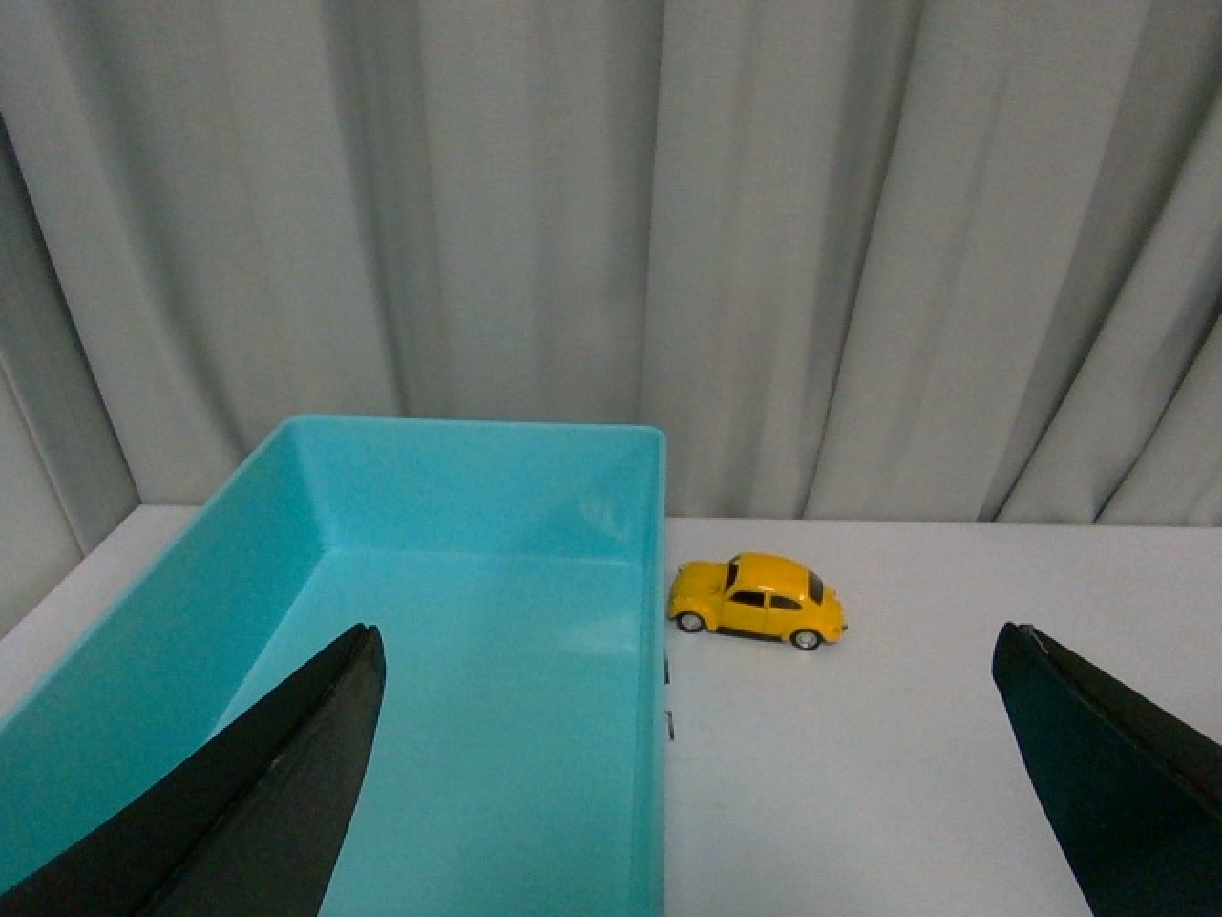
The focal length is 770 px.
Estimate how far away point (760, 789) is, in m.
0.38
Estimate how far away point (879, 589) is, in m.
0.51
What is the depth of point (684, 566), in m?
0.48
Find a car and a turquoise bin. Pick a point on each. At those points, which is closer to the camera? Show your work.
Car: at (766, 597), depth ≈ 44.4 cm
Turquoise bin: at (545, 830), depth ≈ 35.3 cm
Comparison: 35.3 < 44.4
Closer: turquoise bin
